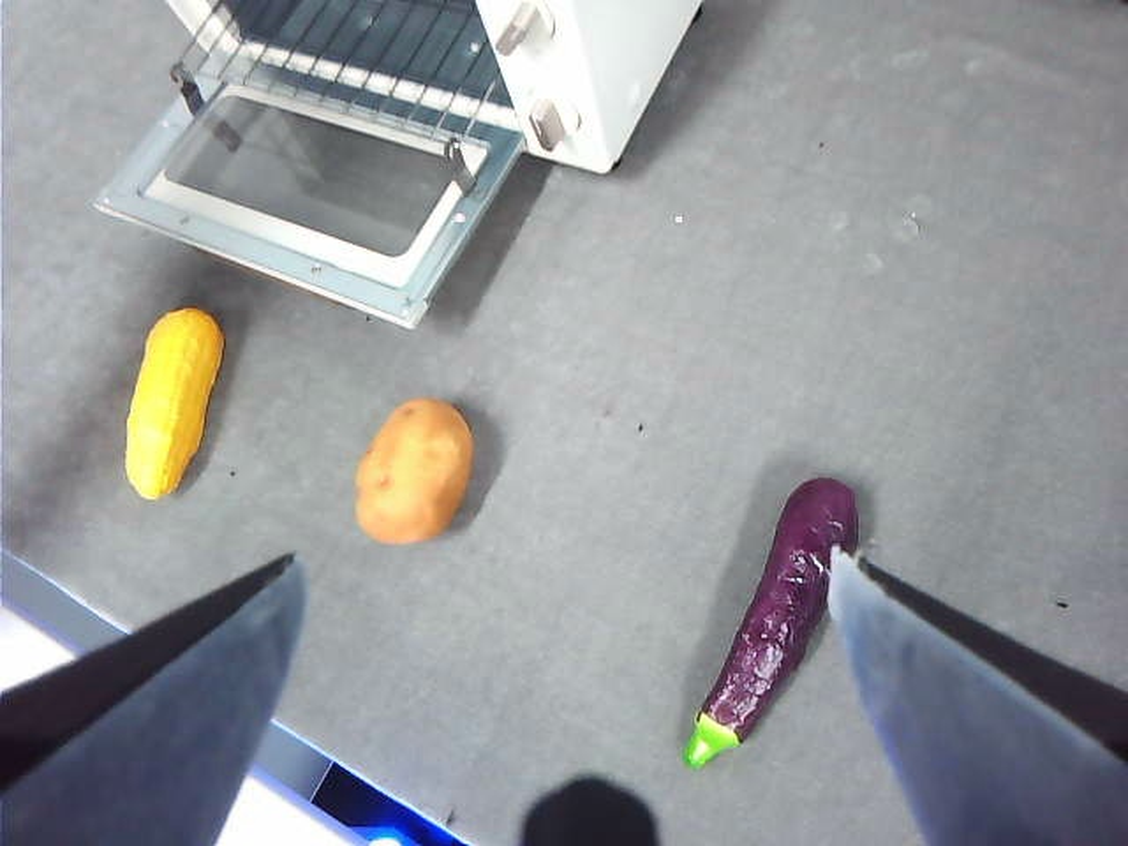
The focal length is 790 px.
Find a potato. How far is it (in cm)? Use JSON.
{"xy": [415, 471], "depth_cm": 46.0}
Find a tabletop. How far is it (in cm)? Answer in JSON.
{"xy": [741, 302], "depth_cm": 51.8}
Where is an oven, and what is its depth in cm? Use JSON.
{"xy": [591, 64], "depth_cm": 45.7}
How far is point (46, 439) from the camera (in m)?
0.579
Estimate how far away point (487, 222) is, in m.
0.578
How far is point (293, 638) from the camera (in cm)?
9.8
